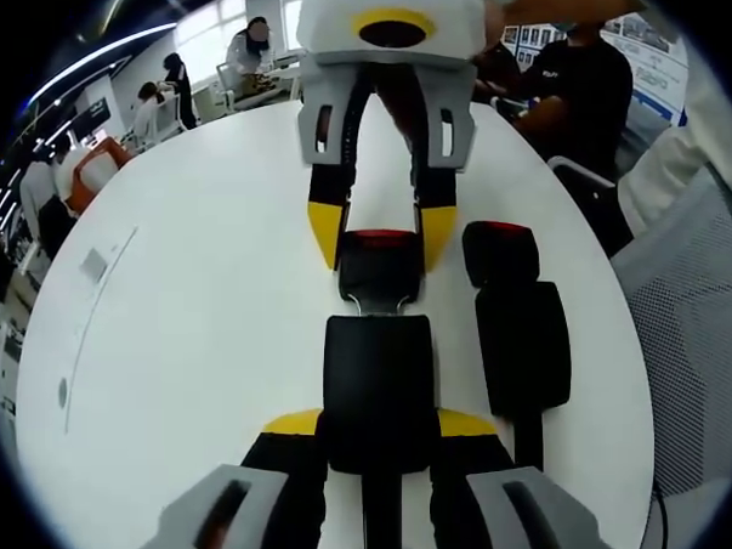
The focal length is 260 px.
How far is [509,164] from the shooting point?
0.895 feet

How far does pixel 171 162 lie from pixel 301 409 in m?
0.531

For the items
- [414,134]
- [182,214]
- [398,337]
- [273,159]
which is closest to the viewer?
[398,337]

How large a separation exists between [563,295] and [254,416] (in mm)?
227

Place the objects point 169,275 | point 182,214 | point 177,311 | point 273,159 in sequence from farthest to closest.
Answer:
point 273,159, point 182,214, point 169,275, point 177,311

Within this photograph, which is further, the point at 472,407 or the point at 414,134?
the point at 414,134

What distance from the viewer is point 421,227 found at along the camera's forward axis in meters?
0.146

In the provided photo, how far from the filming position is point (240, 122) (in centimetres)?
45.3

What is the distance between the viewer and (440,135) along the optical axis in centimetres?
12.2

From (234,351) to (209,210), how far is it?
0.174 metres

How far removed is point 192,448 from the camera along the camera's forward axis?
0.333 feet

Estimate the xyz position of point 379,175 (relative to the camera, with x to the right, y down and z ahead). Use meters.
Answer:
(0.013, -0.101, 0.248)

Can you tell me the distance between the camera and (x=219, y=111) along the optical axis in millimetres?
2434

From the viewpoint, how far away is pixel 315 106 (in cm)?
12.1

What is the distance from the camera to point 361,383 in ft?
0.314

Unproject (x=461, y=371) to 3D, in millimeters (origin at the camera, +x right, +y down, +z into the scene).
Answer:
(53, 53, 129)

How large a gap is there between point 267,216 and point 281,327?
0.113 meters

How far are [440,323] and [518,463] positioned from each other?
0.315 feet

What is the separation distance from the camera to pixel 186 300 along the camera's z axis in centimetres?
16.6

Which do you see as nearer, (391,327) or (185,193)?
(391,327)

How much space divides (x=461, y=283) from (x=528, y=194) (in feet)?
0.530

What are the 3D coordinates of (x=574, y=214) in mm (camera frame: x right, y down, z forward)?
(235, -73, 215)

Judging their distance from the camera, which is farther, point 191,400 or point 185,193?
point 185,193
